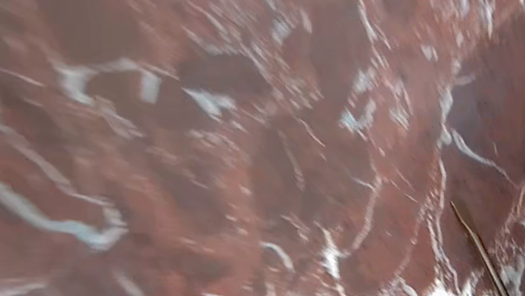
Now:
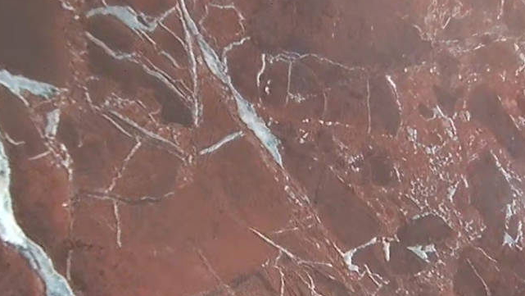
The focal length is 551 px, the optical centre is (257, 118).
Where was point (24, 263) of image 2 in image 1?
out of view
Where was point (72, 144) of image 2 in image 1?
out of view
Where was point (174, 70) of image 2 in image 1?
out of view
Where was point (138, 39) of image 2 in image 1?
out of view
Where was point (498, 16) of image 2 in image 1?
out of view
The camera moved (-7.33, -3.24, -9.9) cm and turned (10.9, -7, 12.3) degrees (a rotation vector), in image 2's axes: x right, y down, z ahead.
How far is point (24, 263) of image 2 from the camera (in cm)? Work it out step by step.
Match in image 1: out of view, so can't triangulate
Depth ≈ 20.2 cm
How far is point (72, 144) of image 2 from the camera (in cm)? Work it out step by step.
Match in image 1: out of view, so can't triangulate
Depth ≈ 21.5 cm
